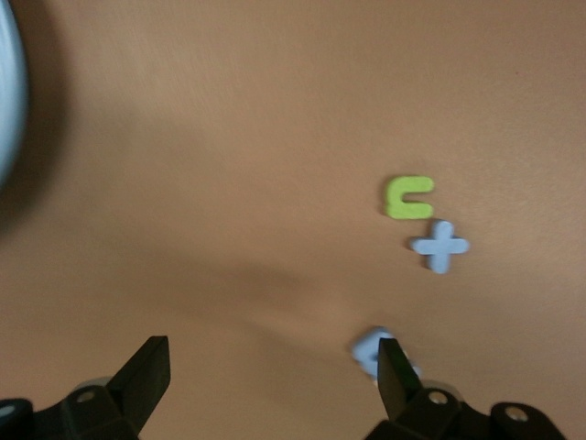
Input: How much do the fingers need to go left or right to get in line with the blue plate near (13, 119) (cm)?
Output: left: 12 cm
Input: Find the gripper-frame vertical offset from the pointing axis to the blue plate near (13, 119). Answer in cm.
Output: up: 11 cm
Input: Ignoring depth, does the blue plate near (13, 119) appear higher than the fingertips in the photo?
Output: yes
